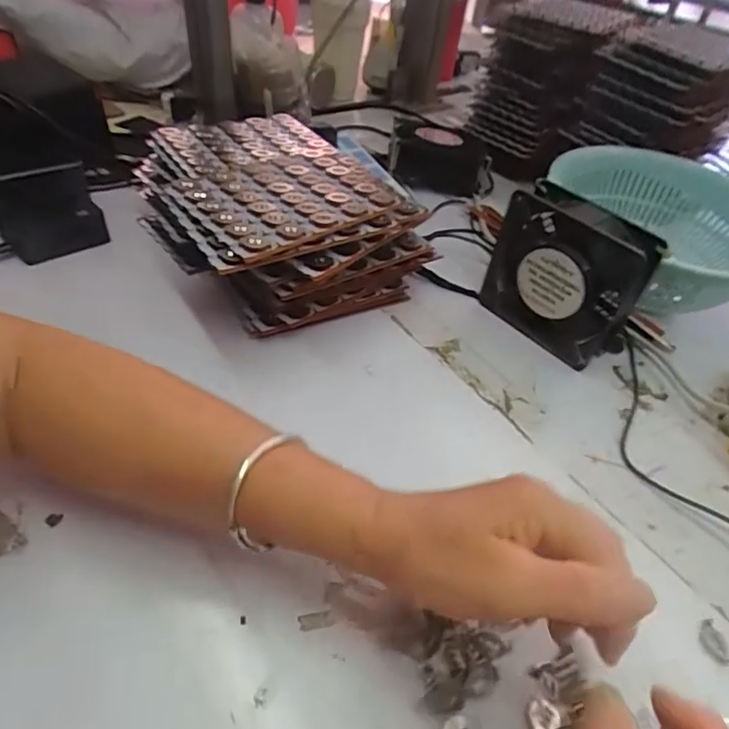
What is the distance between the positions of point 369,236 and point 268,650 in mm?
284

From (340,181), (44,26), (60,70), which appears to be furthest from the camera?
(44,26)

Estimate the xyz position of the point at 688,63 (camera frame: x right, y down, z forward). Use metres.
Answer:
(0.306, -0.284, 0.494)

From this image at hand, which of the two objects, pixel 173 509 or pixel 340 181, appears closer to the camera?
pixel 173 509

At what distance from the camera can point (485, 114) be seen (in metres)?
0.678

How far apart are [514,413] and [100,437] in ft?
0.954

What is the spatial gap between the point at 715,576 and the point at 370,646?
223 millimetres

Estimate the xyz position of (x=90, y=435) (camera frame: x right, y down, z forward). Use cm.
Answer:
(-13.5, 3.5, 25.8)

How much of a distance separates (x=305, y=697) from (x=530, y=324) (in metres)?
0.355

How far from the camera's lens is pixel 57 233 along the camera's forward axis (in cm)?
48.8

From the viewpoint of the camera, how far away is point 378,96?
35.95 inches

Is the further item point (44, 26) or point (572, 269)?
point (44, 26)

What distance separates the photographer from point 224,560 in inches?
11.54

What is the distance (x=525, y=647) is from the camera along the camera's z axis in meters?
0.281

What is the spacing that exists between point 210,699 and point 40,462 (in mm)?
141

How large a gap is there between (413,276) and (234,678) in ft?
1.196

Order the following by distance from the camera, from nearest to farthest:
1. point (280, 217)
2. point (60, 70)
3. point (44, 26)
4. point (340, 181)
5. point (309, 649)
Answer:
point (309, 649) < point (280, 217) < point (340, 181) < point (60, 70) < point (44, 26)

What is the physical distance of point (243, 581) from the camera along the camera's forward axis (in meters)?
0.288

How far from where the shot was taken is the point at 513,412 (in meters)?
0.412

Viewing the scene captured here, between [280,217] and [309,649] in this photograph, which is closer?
[309,649]

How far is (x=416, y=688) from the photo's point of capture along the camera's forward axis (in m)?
0.265

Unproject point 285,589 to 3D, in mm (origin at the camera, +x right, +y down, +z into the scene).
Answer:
(-44, 125, 291)

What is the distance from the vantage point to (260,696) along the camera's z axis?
0.841ft
